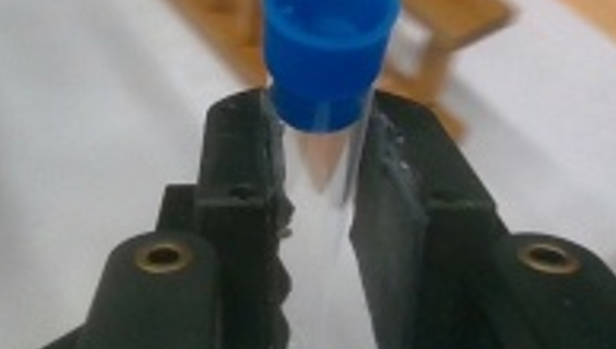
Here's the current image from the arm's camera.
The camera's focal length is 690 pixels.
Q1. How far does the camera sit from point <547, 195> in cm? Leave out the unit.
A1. 33.4

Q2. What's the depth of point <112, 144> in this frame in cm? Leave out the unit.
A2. 31.7

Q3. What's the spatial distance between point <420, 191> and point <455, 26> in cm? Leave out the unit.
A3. 20.5

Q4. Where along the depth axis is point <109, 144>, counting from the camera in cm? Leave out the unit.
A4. 31.7

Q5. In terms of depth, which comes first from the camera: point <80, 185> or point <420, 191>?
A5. point <420, 191>

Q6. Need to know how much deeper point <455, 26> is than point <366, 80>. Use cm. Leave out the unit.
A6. 19.7

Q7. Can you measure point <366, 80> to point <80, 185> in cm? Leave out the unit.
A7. 25.3

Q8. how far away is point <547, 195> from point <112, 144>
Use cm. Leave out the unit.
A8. 20.4

